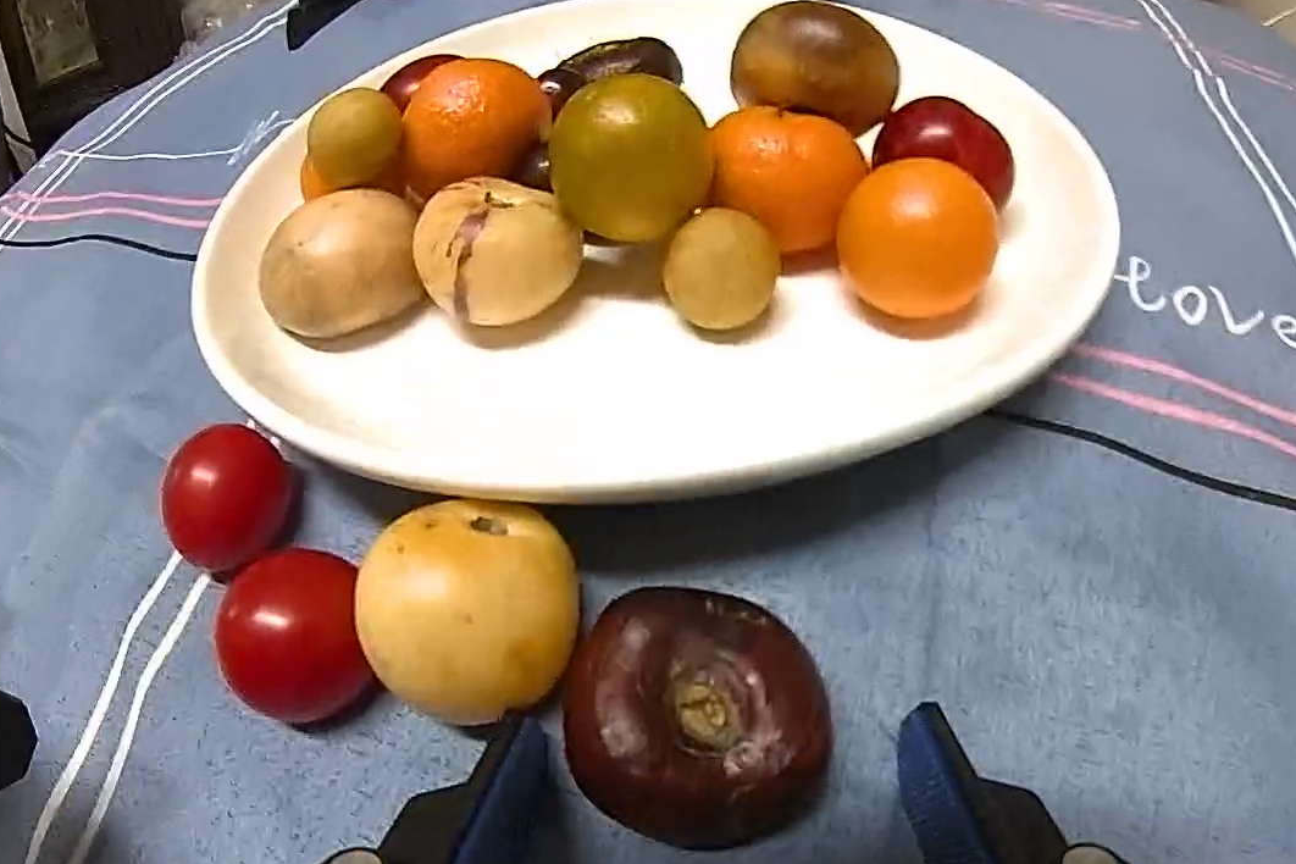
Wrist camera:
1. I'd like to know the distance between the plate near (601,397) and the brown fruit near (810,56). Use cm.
~10.0 cm
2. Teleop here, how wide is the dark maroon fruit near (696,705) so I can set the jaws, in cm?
~4.0 cm
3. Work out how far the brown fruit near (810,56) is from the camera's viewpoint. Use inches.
~6.2 in
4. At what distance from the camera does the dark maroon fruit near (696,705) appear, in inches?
~4.3 in
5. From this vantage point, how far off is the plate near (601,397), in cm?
~16.1 cm
